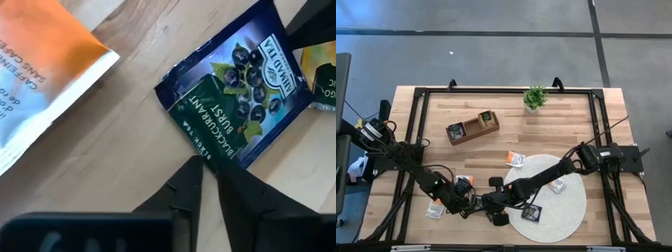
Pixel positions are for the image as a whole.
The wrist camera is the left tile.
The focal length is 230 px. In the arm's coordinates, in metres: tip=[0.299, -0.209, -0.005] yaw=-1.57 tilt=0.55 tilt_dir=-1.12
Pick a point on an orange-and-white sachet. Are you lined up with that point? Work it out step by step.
Orange-and-white sachet: pixel (22, 83)
Going straight down, the gripper lands at: (212, 167)
Gap right in the picture: about -0.072 m
Gap up in the picture: about 0.037 m
Picture right, in the arm's axes = (cos(yaw), sin(yaw)) = (cos(-1.57), sin(-1.57)) = (0.001, -1.000)
Picture up, in the arm's axes = (-sin(yaw), cos(yaw)) = (1.000, 0.001)
Move = gap right * picture right + gap up * picture up = -0.072 * (0.001, -1.000) + 0.037 * (1.000, 0.001) = (0.037, 0.072) m
Target = tip + move = (0.299, -0.209) + (0.037, 0.072) = (0.336, -0.137) m
Distance to move = sqrt(0.037^2 + 0.072^2) = 0.081 m
Lined up (within 0.02 m)? 0.081 >= 0.02, so no
